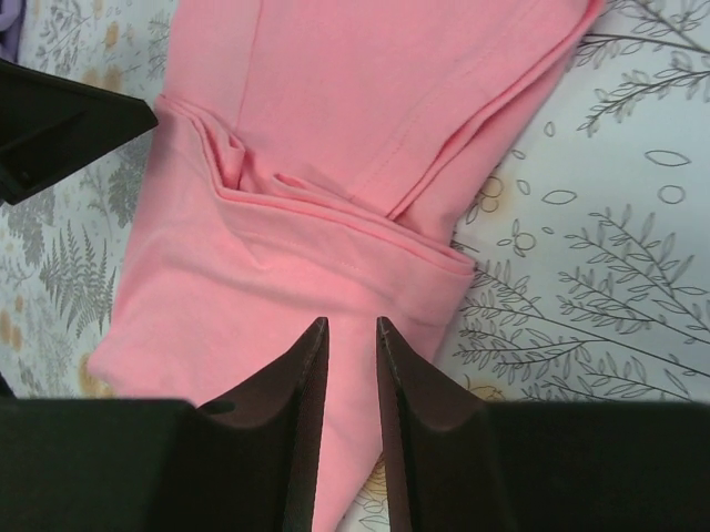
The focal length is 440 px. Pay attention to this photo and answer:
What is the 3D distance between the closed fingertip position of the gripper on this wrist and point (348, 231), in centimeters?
4.6

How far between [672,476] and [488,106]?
0.140 meters

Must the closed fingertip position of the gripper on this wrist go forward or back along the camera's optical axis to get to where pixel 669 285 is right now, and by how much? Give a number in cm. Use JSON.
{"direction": "back", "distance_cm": 1.8}

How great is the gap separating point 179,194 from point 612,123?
229mm

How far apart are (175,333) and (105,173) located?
16.1cm

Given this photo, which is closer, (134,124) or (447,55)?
(447,55)

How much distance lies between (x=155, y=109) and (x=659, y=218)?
10.74 inches

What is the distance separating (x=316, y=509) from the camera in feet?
0.652

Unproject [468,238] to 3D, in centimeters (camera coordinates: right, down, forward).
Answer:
(4.4, -1.2, 16.8)

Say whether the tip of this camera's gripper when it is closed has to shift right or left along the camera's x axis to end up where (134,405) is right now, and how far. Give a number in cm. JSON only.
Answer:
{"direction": "left", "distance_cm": 1.6}

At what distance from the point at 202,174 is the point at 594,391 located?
0.219m

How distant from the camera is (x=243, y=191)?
21.6cm

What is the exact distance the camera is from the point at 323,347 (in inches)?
5.16

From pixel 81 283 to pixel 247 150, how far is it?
24.4cm

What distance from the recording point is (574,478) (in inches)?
1.19

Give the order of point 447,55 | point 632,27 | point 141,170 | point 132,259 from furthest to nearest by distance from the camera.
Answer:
1. point 141,170
2. point 132,259
3. point 447,55
4. point 632,27

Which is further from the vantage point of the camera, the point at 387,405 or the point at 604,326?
the point at 604,326

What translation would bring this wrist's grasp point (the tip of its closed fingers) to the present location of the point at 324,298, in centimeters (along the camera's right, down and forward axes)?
(-1.2, -0.7, 4.2)

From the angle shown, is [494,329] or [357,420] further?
[357,420]

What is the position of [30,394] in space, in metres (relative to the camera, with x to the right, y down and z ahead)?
(-0.335, 0.127, 0.444)

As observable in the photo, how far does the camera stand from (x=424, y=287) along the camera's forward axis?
6.32 inches

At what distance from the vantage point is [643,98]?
134 millimetres

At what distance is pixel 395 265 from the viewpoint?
0.548 ft

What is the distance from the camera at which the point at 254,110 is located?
23.0cm

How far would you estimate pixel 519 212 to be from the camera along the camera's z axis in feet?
0.515

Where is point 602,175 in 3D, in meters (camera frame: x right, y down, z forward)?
(0.081, -0.031, 0.141)

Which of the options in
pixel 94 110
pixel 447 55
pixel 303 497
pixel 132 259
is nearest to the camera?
pixel 303 497
